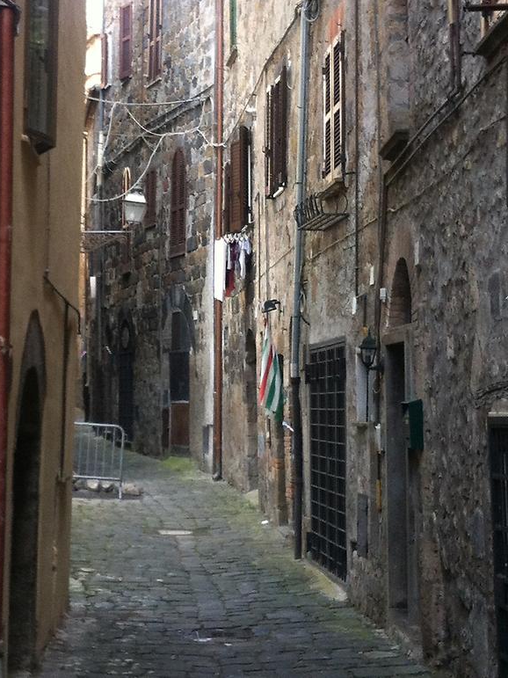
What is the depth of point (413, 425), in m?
7.973
